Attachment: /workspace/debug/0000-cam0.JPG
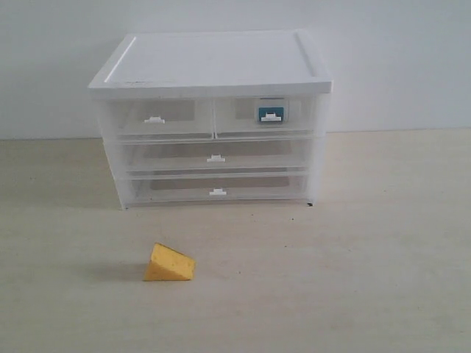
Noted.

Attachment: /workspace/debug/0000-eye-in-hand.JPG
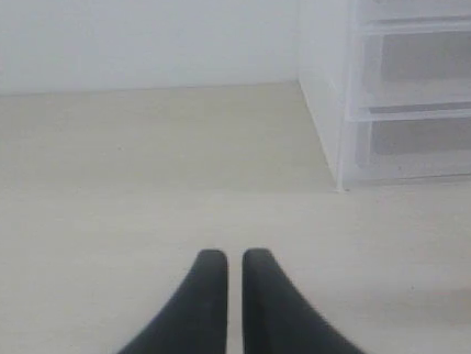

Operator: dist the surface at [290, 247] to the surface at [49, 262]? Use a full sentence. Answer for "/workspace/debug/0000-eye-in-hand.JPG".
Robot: The surface at [49, 262] lies at a distance from the surface at [290, 247] of about 184mm.
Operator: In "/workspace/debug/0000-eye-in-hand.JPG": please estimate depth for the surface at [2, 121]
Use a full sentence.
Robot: The distance from the camera to the surface at [2, 121] is 623mm.
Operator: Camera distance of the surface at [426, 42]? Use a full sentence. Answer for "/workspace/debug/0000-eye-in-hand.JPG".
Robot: The distance from the camera to the surface at [426, 42] is 413mm.
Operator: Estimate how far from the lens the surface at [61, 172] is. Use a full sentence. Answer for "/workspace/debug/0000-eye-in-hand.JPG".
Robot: The image puts the surface at [61, 172] at a depth of 526mm.
